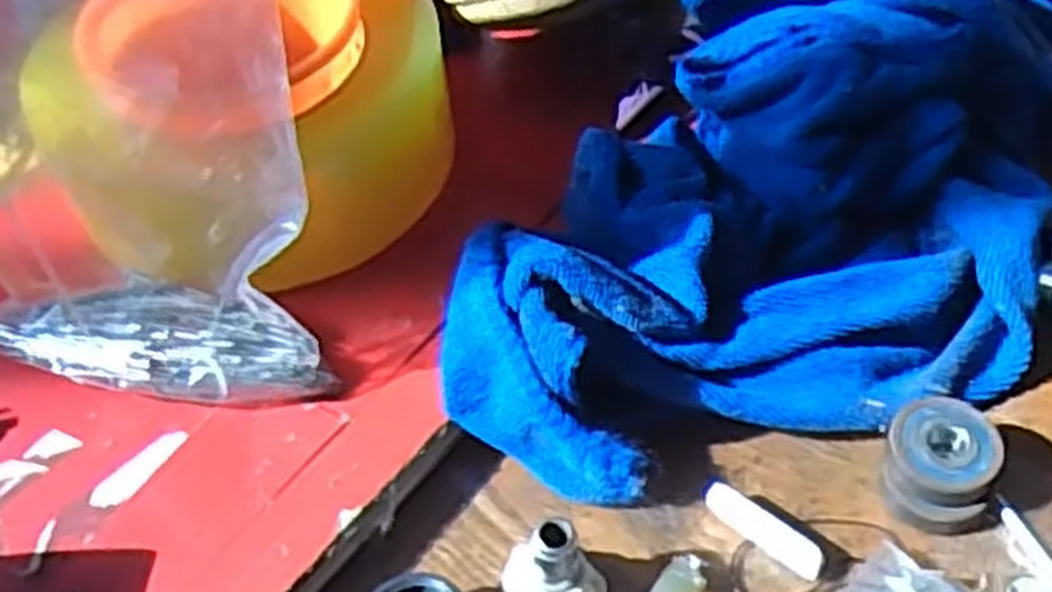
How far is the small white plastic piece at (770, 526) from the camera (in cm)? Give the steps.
Edge pixels: (705, 492), (823, 569)
Physical size: about 3.7 cm
Apparent size = sqrt((823 - 705)^2 + (569 - 492)^2) = 141 px
Focal length: about 1070 px
Distance = focal length * physical size / apparent size = 1070 * 3.7 / 141 = 28.1 cm
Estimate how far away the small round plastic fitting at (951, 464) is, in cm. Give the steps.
Edge pixels: (943, 397), (943, 533)
Physical size: about 3.7 cm
Apparent size = 533 - 397 = 136 px
Distance = focal length * physical size / apparent size = 1070 * 3.7 / 136 = 29.1 cm
